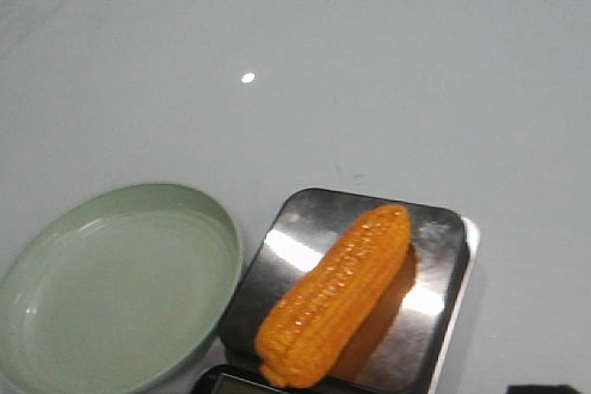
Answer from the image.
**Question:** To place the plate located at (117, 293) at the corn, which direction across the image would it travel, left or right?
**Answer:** right

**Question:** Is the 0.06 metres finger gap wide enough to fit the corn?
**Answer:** yep

